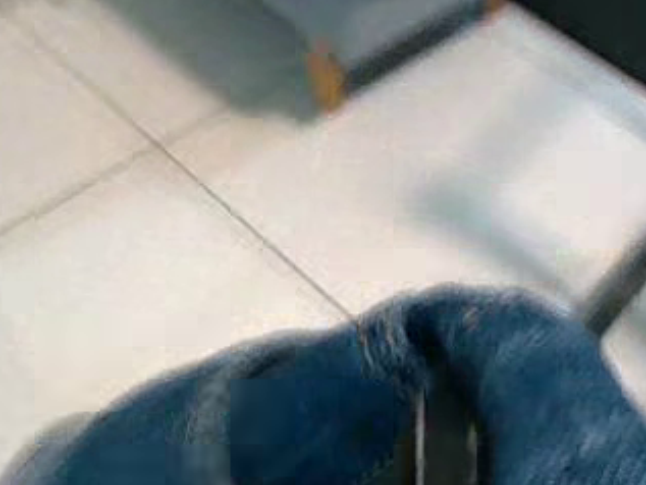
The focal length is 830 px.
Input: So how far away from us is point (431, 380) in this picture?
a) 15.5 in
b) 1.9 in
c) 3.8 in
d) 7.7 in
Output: c) 3.8 in
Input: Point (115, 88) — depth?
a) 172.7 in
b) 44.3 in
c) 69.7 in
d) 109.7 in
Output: b) 44.3 in
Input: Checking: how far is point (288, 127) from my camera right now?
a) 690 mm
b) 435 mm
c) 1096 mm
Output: c) 1096 mm
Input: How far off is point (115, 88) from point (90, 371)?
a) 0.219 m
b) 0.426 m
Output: b) 0.426 m
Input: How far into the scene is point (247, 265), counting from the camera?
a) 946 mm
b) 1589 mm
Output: a) 946 mm
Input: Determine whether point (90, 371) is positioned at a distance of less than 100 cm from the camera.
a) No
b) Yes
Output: b) Yes
